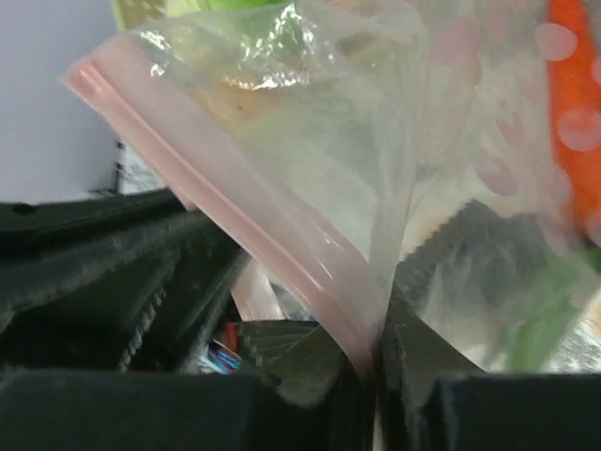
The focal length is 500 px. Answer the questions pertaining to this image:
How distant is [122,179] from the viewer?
0.717 metres

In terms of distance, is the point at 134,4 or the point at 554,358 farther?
the point at 134,4

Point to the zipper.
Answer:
(230, 162)

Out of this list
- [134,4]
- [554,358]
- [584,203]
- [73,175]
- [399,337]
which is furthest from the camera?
[73,175]

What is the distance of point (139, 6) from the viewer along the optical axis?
0.516m

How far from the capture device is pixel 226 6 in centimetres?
40.5

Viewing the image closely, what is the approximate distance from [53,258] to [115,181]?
61.4 centimetres

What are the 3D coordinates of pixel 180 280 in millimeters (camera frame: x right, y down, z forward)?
(-42, 20, 187)

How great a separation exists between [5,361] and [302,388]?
12.7cm

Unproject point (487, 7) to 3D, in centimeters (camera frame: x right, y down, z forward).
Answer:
(11.5, -13.5, 29.4)

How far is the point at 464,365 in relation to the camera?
0.261 feet

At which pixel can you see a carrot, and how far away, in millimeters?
(585, 127), 273 millimeters

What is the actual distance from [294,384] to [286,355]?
16 mm

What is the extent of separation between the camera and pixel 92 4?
683 mm

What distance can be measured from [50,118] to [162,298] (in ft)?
1.995

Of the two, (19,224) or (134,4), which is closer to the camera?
(19,224)

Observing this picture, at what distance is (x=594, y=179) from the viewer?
27.0cm

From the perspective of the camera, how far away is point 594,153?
0.269m

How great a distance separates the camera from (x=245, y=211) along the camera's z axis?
0.346 feet
